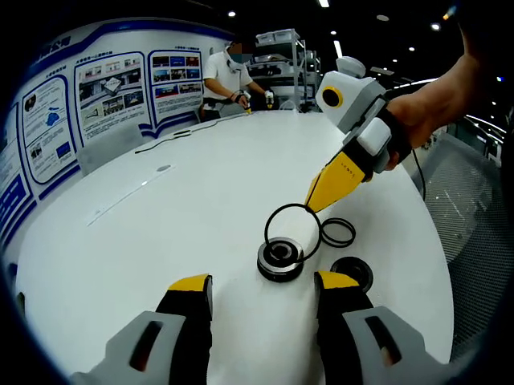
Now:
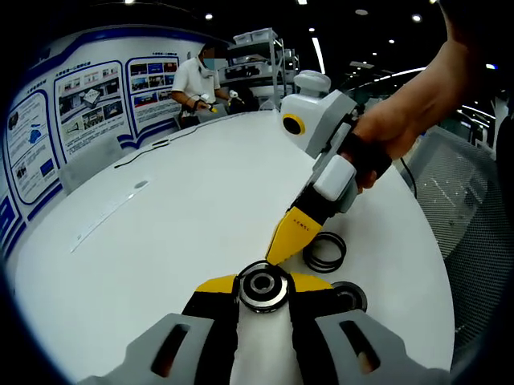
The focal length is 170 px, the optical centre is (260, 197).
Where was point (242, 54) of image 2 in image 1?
[265, 53]
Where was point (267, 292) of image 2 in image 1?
[285, 259]
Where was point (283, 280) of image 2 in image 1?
[299, 250]
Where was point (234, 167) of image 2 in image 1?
[256, 158]
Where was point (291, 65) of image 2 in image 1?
[312, 67]
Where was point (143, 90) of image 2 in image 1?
[164, 82]
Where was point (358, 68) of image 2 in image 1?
[378, 74]
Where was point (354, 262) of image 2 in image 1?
[363, 245]
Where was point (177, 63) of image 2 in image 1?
[200, 58]
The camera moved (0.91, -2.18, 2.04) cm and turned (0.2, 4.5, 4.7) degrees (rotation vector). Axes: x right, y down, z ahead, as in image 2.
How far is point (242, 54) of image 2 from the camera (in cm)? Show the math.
In image 1: (265, 53)
Lens distortion: too large to triangulate
Estimated depth: about 207.4 cm
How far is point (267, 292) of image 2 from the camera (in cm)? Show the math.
In image 1: (285, 259)
Lens distortion: too large to triangulate
Estimated depth: about 11.8 cm
